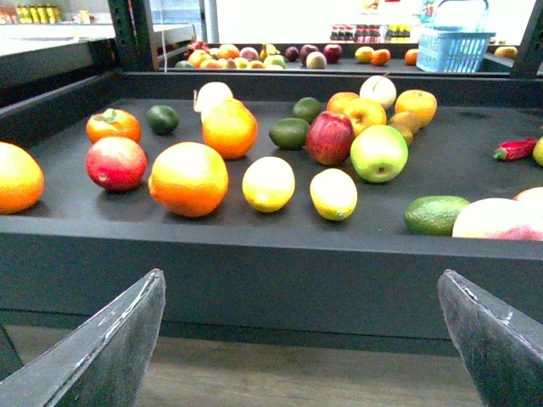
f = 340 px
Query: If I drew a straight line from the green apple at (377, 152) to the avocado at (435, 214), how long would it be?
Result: 0.154 meters
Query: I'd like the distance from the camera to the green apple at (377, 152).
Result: 0.495 meters
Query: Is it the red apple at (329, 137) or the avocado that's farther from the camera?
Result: the red apple
